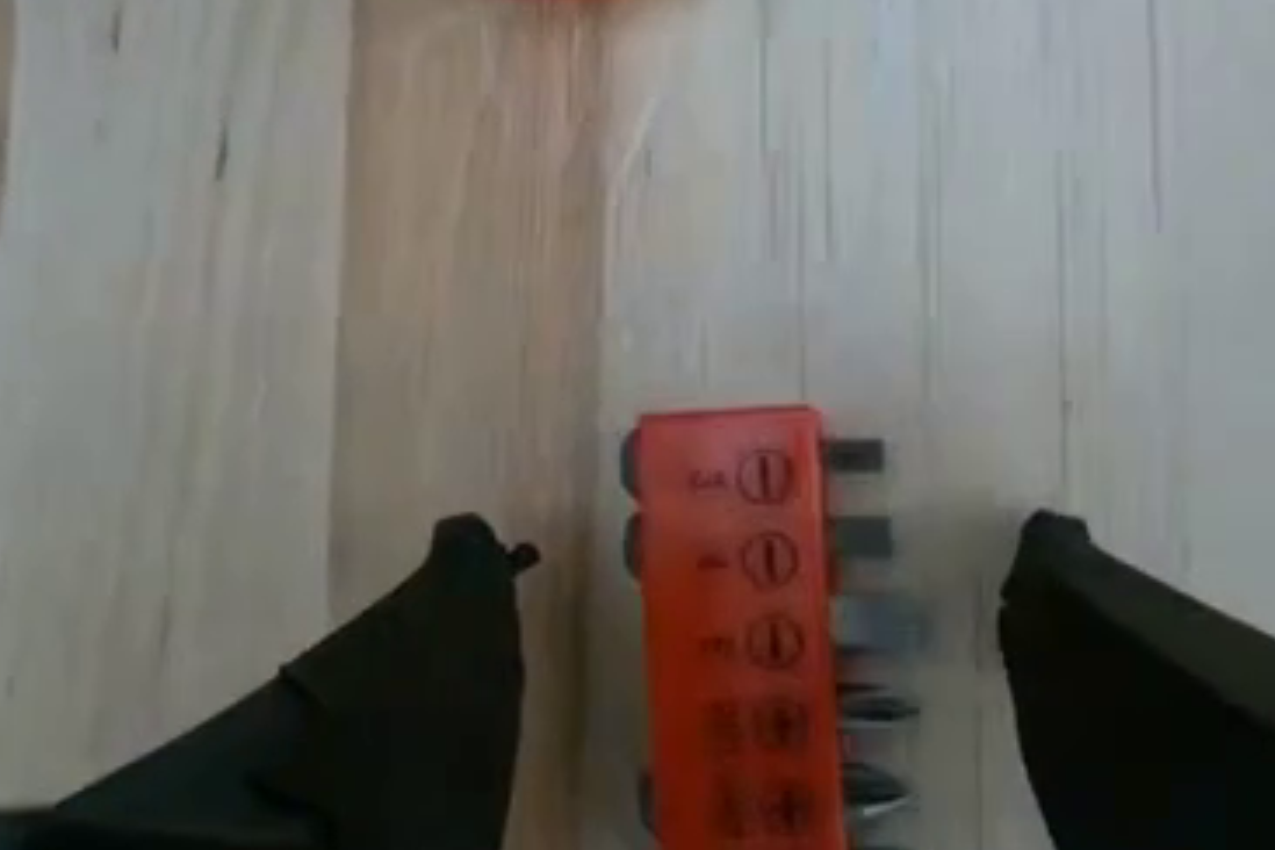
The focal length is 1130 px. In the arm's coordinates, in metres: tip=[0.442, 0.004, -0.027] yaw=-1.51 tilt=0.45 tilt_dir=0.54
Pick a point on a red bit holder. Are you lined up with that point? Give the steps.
Red bit holder: pixel (754, 684)
Where the gripper would land: (777, 583)
Gap right in the image: about -0.001 m
Gap up in the image: about -0.008 m
Image right, in the arm's axes = (cos(yaw), sin(yaw)) = (cos(-1.51), sin(-1.51)) = (0.061, -0.998)
Image up, in the arm's axes = (-sin(yaw), cos(yaw)) = (0.998, 0.061)
Move = gap right * image right + gap up * image up = -0.001 * (0.061, -0.998) + (-0.008) * (0.998, 0.061) = (-0.008, 0.001) m
Goal = tip + move = (0.442, 0.004) + (-0.008, 0.001) = (0.434, 0.005) m
Distance to move = sqrt((-0.008)^2 + 0.001^2) = 0.008 m
Lined up (within 0.02 m)? 0.008 < 0.02, so yes
